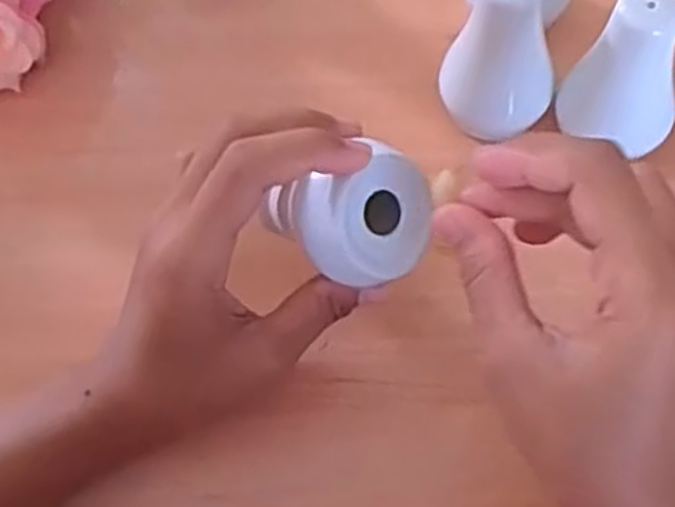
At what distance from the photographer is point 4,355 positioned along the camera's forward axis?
37.7cm

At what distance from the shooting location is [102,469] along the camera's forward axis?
12.40 inches

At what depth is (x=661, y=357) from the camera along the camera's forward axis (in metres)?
0.217

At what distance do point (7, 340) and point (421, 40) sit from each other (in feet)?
0.787

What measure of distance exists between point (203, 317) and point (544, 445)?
0.119m

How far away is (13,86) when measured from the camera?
0.409 metres

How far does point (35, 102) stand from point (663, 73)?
0.933 feet

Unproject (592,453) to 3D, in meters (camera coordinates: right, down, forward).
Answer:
(0.074, 0.058, 0.232)

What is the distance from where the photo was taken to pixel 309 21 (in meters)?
0.433

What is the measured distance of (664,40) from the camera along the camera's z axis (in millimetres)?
324

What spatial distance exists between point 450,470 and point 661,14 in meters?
0.192

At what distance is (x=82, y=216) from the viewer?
401mm

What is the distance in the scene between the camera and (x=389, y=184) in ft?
0.959

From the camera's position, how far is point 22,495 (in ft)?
1.011

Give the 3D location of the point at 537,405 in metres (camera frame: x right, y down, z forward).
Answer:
(0.058, 0.044, 0.234)

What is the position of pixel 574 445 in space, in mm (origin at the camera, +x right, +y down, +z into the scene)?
(69, 56, 234)

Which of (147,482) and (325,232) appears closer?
(325,232)

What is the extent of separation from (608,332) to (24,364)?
0.863 feet

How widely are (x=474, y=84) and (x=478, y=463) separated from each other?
0.159 meters
